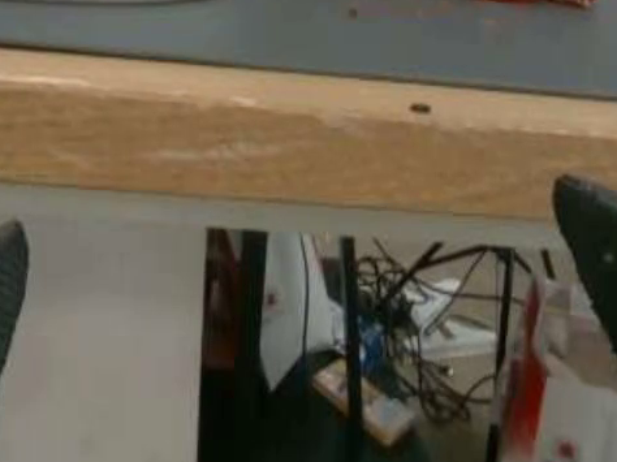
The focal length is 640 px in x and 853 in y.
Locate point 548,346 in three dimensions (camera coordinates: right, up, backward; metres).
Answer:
(0.400, -0.144, -1.135)

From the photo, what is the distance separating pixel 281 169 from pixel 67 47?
76 millimetres

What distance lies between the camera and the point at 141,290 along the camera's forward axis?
0.933 meters

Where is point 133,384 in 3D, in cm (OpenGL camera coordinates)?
(-27.4, -17.9, -97.7)

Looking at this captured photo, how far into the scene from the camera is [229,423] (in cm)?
121.4

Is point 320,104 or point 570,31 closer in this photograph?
point 320,104

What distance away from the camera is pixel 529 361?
1127 millimetres

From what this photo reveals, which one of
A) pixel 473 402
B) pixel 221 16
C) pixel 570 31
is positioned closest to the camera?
pixel 221 16

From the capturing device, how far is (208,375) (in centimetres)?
125.3

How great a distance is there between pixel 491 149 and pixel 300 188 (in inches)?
2.18

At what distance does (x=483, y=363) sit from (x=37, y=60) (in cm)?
157.2

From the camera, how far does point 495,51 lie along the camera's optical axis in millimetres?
270

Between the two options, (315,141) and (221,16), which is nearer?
(315,141)

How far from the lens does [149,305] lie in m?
0.942

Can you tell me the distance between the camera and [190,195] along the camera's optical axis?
6.92 inches

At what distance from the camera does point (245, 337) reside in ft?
3.766

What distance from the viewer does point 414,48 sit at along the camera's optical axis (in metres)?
0.255

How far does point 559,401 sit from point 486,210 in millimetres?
969

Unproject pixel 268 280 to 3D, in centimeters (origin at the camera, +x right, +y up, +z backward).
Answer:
(-7.5, -6.6, -116.3)

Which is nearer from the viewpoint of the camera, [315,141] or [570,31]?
[315,141]

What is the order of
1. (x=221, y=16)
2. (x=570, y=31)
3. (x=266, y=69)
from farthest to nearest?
(x=570, y=31), (x=221, y=16), (x=266, y=69)

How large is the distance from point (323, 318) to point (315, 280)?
7.4 cm

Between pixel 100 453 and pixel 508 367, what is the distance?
2.410 feet
